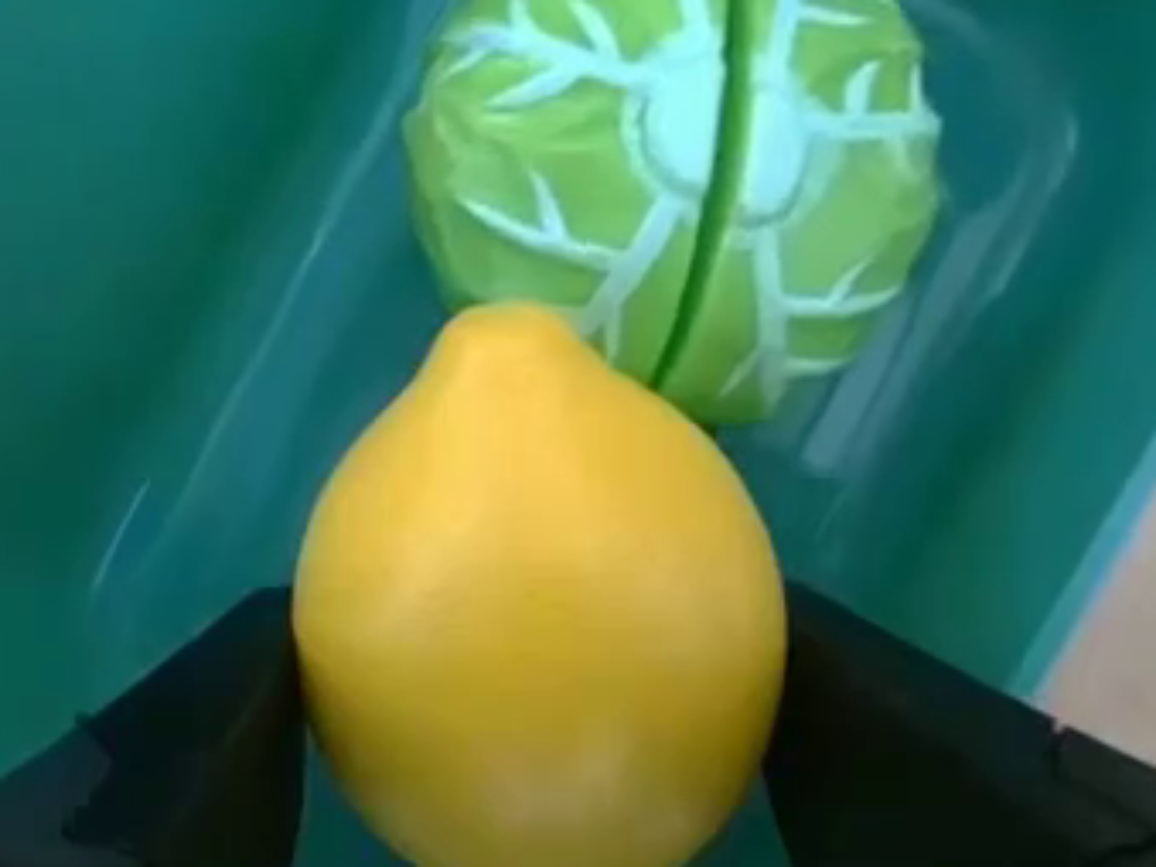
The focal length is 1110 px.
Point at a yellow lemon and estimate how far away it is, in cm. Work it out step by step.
Position in the image: (540, 619)
Opposite edges: (336, 471), (742, 794)
Apparent span = √((742 − 336)² + (794 − 471)²) = 519 px
Actual span ≈ 4.1 cm
Depth = focal length × actual span ÷ apparent span = 1110 × 4.1 ÷ 519 = 8.8 cm
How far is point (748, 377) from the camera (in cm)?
10.3
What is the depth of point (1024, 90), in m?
0.131
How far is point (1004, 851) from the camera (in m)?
0.064
